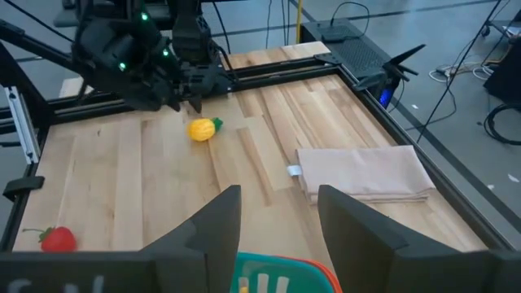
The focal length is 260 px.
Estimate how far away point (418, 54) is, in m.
2.465
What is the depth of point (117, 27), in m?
0.326
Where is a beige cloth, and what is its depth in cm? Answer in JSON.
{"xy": [380, 175], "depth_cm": 49.4}
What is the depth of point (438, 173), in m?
0.493
